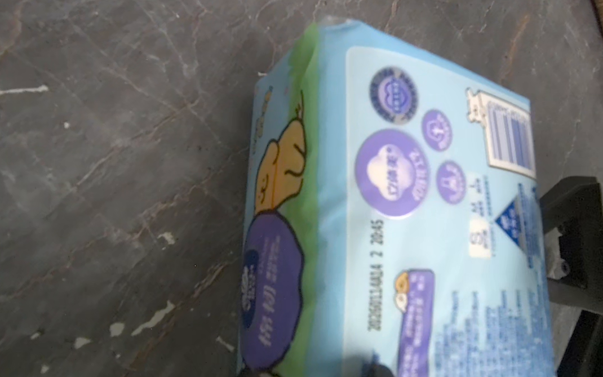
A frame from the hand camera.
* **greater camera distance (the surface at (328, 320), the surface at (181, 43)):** The surface at (181, 43)
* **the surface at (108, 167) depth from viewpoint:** 12.0 centimetres
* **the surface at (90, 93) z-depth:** 12.0 centimetres
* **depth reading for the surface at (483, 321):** 10.7 centimetres
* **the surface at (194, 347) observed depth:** 12.6 centimetres
